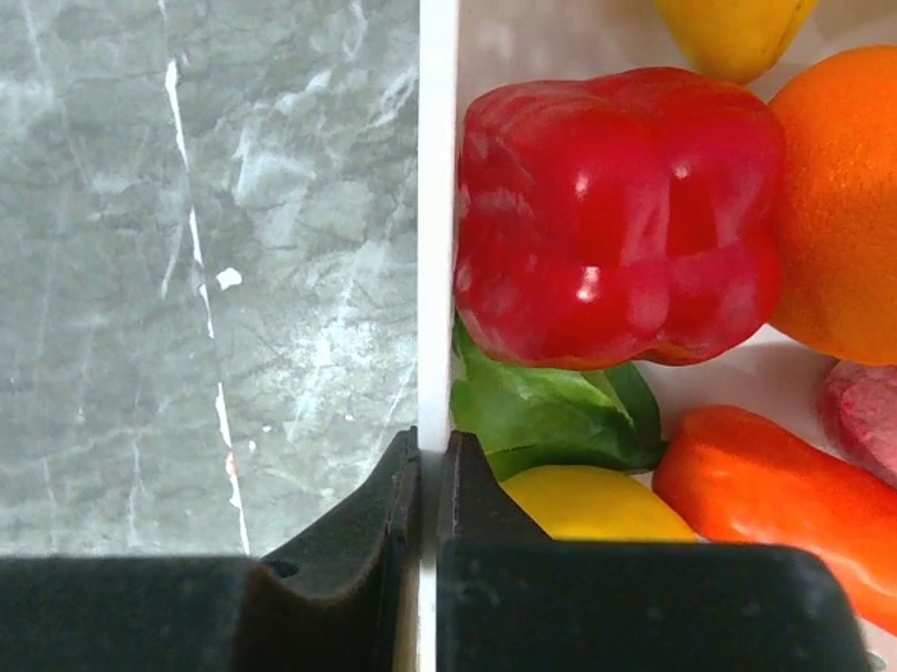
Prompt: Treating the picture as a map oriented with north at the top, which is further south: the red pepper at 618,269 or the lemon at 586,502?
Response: the lemon

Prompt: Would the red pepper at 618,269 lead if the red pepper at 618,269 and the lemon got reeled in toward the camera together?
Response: yes

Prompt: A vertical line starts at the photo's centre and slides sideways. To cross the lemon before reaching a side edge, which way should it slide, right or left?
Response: right

